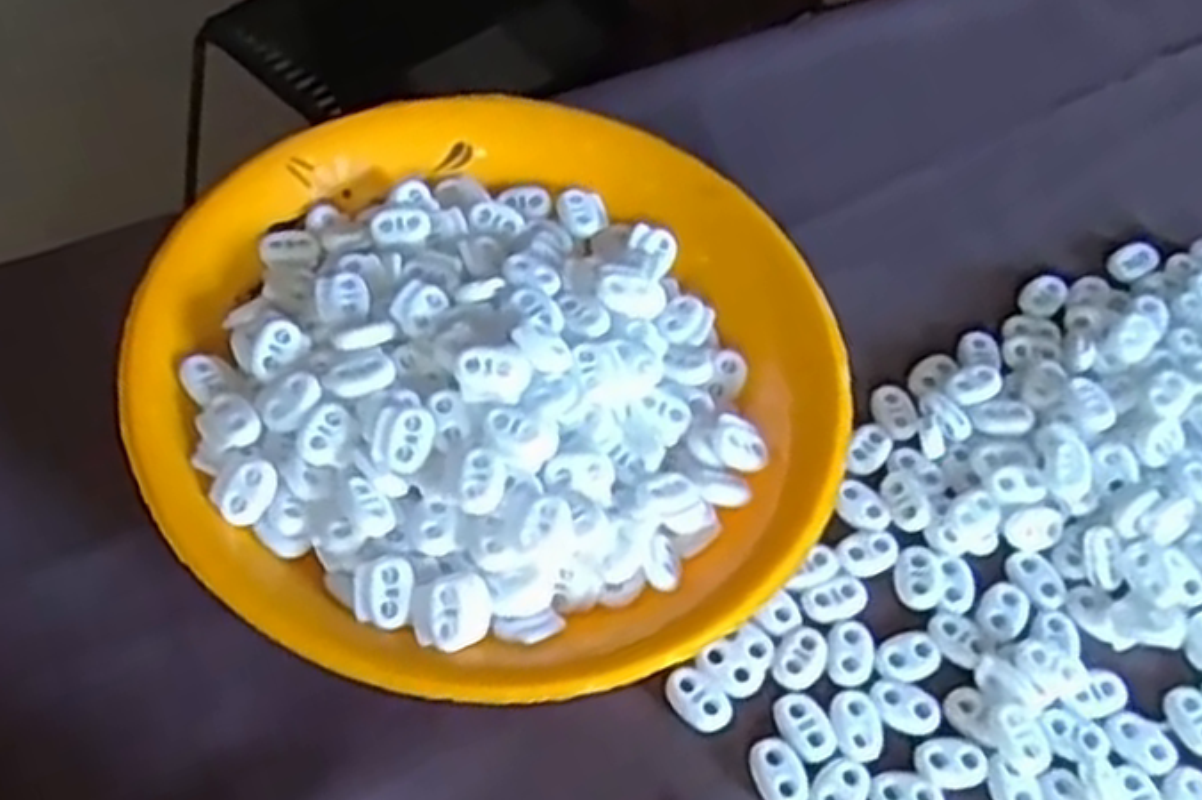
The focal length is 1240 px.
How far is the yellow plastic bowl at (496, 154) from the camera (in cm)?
43.5
